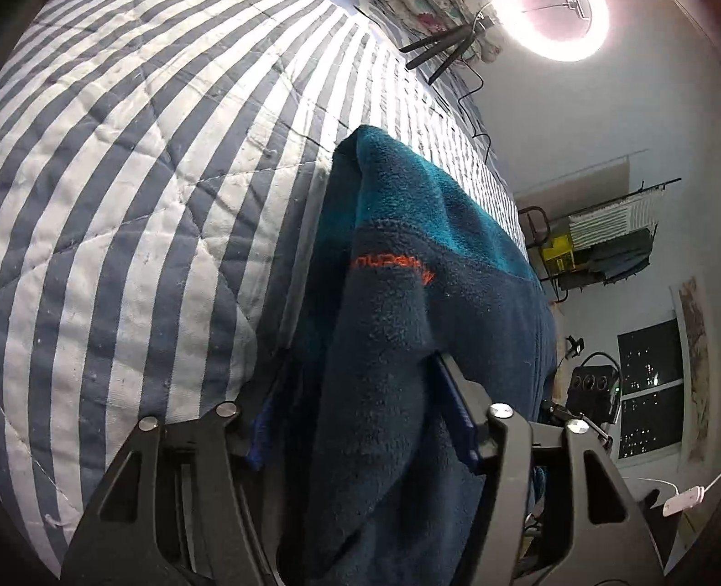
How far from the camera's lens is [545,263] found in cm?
211.8

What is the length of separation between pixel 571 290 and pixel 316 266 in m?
3.659

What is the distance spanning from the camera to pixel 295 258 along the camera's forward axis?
0.125 m

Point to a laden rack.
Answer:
(607,242)

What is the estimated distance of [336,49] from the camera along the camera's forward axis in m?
0.208

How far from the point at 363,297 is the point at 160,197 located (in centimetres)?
8.6

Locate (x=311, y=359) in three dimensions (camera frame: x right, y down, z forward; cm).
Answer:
(-1.9, 2.6, 10.4)

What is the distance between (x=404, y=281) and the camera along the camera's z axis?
0.094 m

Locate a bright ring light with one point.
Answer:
[548, 23]

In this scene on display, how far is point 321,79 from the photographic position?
17.6 cm

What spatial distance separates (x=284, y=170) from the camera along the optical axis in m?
0.131

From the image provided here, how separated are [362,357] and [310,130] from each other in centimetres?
14.2

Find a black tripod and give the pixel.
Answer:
(443, 45)

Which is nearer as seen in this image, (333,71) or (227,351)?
(227,351)

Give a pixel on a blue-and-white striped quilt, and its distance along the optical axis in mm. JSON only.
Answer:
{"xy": [132, 201], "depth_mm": 73}

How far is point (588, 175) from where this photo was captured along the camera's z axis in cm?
158.2

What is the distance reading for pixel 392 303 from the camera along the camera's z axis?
0.091 m

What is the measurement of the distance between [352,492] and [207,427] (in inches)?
1.91

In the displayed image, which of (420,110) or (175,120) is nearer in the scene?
(175,120)

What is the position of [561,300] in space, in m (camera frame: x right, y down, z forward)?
(2.436, 0.107, 2.763)

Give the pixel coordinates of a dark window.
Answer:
(653, 387)

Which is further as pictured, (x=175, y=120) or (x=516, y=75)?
(x=516, y=75)
